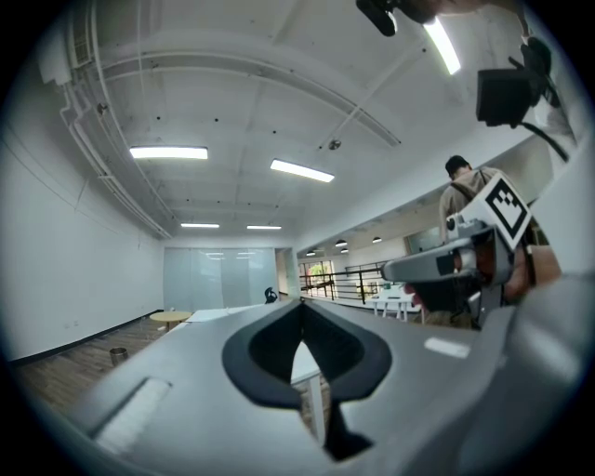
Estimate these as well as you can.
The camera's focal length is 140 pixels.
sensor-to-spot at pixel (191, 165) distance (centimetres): 247
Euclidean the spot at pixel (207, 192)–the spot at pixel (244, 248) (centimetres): 239
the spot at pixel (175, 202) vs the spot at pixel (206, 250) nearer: spot at pixel (175, 202)
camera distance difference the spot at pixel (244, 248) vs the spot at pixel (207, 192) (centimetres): 152
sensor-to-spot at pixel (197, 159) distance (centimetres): 238
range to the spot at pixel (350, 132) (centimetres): 224
